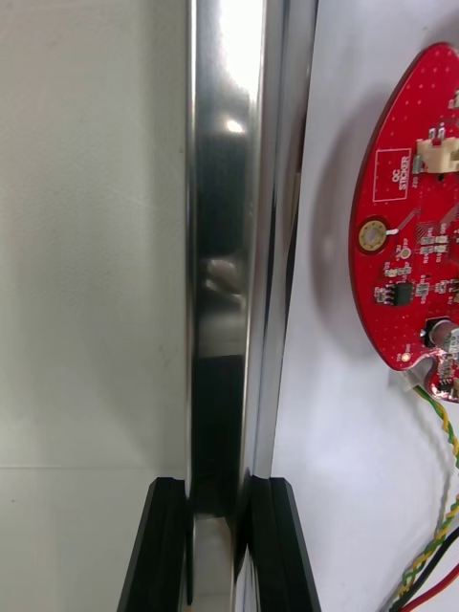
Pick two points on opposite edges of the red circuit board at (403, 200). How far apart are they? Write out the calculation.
Physical size ≈ 6.0 cm
Edges: (403, 75), (403, 370)
Size in pixels = 370 - 75 = 295 px
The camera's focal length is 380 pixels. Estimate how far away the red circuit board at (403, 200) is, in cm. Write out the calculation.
Distance from the camera = focal length * physical size / size in pixels = 380 * 6.0 / 295 = 7.7 cm
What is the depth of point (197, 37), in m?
0.055
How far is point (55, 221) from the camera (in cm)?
8.6
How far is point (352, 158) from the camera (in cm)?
8.2
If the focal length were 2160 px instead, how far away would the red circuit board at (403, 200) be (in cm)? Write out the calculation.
Distance from the camera = focal length * physical size / size in pixels = 2160 * 6.0 / 295 = 43.9 cm
